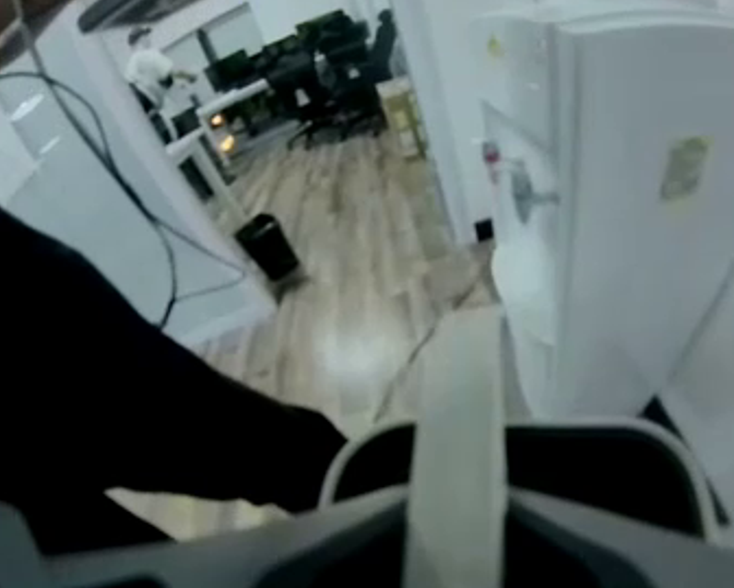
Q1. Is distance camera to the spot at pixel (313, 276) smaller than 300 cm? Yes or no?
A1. yes

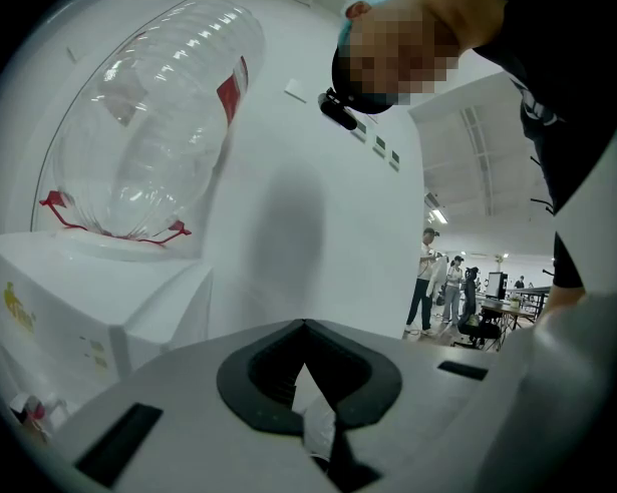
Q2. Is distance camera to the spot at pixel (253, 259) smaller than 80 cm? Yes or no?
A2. yes

